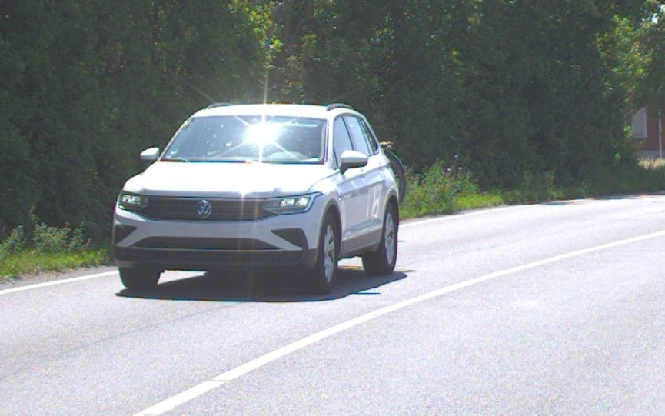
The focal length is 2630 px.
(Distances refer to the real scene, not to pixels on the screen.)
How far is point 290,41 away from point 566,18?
15633 mm

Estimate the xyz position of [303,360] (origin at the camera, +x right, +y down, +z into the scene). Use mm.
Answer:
(-189, 971, 16975)

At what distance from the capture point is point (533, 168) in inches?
2028

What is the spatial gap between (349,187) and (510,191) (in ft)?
64.6

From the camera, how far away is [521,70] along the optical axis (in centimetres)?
5170

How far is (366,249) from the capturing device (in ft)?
76.7

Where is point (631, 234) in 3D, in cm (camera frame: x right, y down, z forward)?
(379, 33, 3329)

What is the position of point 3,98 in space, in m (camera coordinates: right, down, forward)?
(-3.77, -1.25, 30.37)

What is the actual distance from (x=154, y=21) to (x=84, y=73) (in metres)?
1.74

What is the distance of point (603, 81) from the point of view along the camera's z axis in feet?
190

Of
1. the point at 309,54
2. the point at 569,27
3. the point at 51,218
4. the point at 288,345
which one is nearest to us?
the point at 288,345

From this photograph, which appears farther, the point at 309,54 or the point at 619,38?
the point at 619,38

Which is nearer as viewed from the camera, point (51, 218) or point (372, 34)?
point (51, 218)

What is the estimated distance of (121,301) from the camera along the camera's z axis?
2160cm

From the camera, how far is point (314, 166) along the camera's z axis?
2347cm

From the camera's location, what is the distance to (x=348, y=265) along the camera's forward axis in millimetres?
22862

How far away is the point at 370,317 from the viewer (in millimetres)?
20329

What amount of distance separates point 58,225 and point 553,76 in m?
27.6

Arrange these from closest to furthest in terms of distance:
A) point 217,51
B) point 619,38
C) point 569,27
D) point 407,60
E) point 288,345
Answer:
point 288,345 < point 217,51 < point 407,60 < point 569,27 < point 619,38

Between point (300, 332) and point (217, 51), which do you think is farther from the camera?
point (217, 51)

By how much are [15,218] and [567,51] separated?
87.8ft

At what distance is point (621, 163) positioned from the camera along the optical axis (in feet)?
186

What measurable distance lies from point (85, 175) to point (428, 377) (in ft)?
50.8
